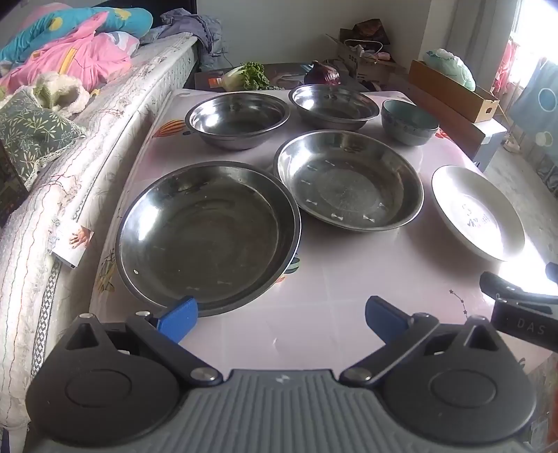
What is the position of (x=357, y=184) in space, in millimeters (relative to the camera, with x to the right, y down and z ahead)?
(105, -74, 345)

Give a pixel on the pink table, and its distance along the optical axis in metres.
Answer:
[349, 314], 0.238 metres

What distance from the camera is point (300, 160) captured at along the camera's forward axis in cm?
35.4

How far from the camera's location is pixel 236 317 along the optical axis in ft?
0.764

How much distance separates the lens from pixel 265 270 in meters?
0.245

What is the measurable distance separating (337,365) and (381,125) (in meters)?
0.454

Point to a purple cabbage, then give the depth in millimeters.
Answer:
(323,75), 608 millimeters

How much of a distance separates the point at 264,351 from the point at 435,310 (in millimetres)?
184

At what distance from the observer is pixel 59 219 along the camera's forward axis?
0.246 m

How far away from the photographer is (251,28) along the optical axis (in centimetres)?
137.8

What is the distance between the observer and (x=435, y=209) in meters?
0.328

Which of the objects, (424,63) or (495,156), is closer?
(424,63)

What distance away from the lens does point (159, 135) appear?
422 millimetres

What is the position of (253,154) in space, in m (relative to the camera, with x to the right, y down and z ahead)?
(-0.044, -0.127, 0.380)

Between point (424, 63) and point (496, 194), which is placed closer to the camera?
point (496, 194)

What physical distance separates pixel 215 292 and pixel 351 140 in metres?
0.291

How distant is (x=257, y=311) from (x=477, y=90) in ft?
4.431

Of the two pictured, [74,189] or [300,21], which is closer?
[74,189]

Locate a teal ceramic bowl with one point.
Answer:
[409, 121]

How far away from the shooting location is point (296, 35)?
57.60 inches
